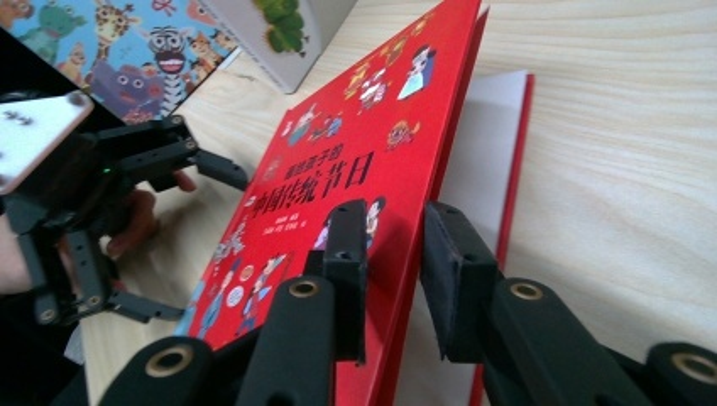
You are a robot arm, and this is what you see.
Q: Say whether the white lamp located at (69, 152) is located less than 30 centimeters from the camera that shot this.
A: not in frame
Q: Between pixel (560, 146) and the red book located at (355, 170), what's the distance?
A: 9.1 centimeters
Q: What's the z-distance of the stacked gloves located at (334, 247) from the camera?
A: not in this picture
Q: Estimate the distance that separates the table located at (626, 170) and pixel (467, 300).
A: 11.4 centimeters
